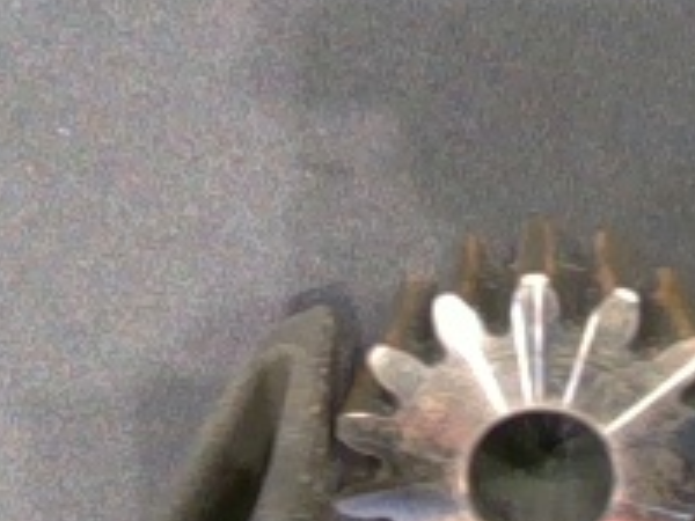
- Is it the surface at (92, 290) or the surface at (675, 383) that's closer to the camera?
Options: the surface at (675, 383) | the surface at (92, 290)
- the surface at (675, 383)
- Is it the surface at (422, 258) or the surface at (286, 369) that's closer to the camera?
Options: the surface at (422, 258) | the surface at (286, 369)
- the surface at (286, 369)
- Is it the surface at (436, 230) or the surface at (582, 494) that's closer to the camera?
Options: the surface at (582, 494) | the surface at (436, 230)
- the surface at (582, 494)
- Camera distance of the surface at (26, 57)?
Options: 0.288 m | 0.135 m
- 0.135 m
